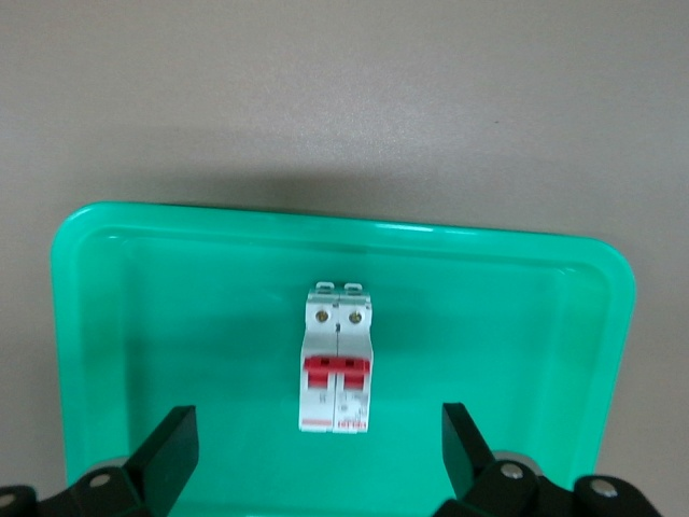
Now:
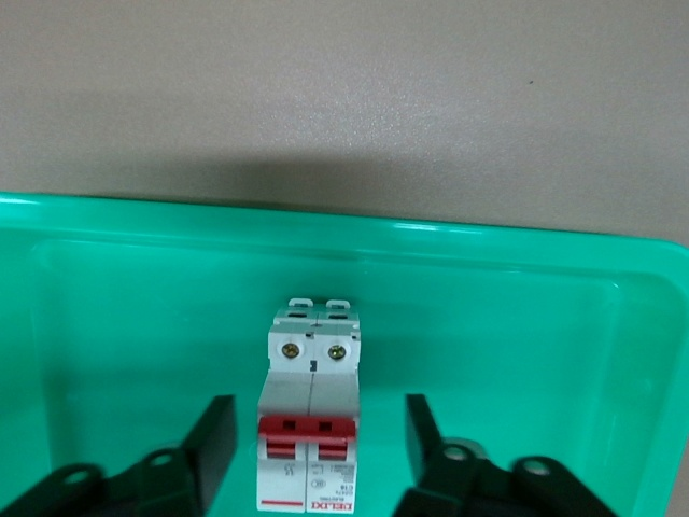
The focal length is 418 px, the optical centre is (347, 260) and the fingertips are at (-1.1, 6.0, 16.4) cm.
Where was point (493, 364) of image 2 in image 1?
[472, 333]
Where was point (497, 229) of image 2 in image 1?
[474, 230]
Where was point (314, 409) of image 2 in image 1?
[341, 353]
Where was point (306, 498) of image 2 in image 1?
[334, 418]
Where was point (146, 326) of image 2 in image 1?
[208, 302]
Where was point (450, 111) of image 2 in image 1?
[437, 142]
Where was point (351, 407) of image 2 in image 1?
[367, 352]
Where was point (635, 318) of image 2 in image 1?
[578, 297]
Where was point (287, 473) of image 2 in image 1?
[321, 401]
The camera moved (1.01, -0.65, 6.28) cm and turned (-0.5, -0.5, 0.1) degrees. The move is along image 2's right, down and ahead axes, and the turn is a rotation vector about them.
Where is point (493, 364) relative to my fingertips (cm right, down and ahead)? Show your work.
Same point in image 1: (472, 333)
Lens distortion: small
Corrected for the turn = (472, 333) rotated by (0.5, 0.5, -0.1) degrees = (476, 329)
Disparity in y = 329 - 364 = -35 px
Pixels from centre = 329 - 260 = 69 px
Depth = (focal length * move down - pixels from centre * move ahead) / disparity = (418 * (-0.65) - 69 * 6.28) / (-35) = (-271.7 - 433.32) / (-35) = -705.02 / (-35) = 20.1 cm
Right of the camera = (x - centre x) * depth / focal length = (493 - 347) * 20.1 / 418 = 7.0 cm
Down from the camera = (y - centre y) * depth / focal length = (364 - 260) * 20.1 / 418 = 5.0 cm
Offset = (right, down, depth) - fingertips = (7.0, 5.0, 20.1) - (-1.1, 6.0, 16.4) = (8.1, -1.0, 3.7) cm
Between the fingers? no
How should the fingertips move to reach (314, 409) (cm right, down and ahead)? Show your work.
Same point in image 1: (341, 353)
Lens distortion: small
Corrected for the turn = (341, 353) rotated by (0.5, 0.5, -0.1) degrees = (345, 349)
Disparity in y = 349 - 409 = -60 px
Pixels from centre = 349 - 260 = 89 px
Depth = (focal length * move down - pixels from centre * move ahead) / disparity = (418 * (-0.65) - 89 * 6.28) / (-60) = (-271.7 - 558.92) / (-60) = -830.62 / (-60) = 13.8 cm
Right of the camera = (x - centre x) * depth / focal length = (314 - 347) * 13.8 / 418 = -1.1 cm
Down from the camera = (y - centre y) * depth / focal length = (409 - 260) * 13.8 / 418 = 4.9 cm
Offset = (right, down, depth) - fingertips = (-1.1, 4.9, 13.8) - (-1.1, 6.0, 16.4) = (0.0, -1.1, -2.6) cm
Between the fingers? maybe
